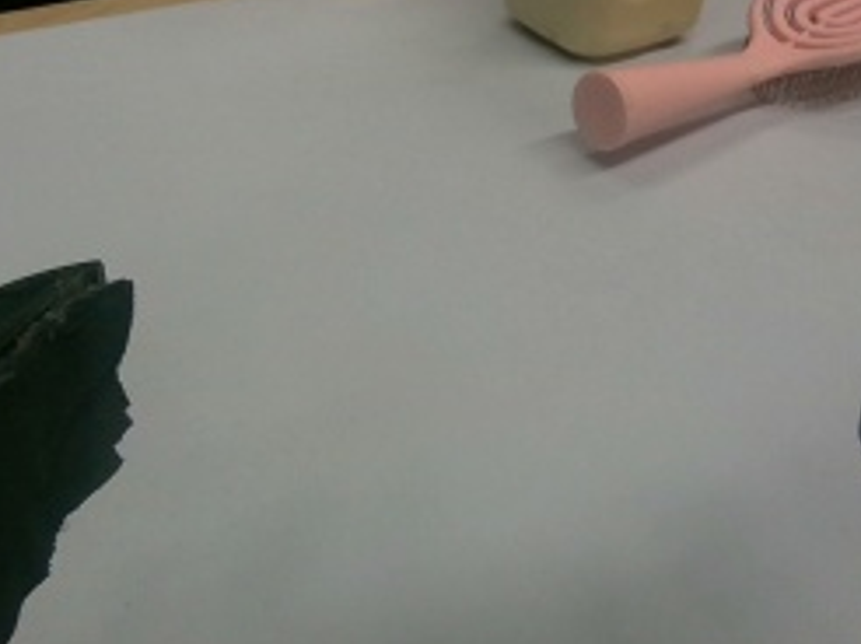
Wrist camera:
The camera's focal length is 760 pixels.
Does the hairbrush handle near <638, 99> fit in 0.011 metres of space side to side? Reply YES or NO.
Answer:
NO.
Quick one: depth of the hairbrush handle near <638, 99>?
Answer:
28.3 centimetres.
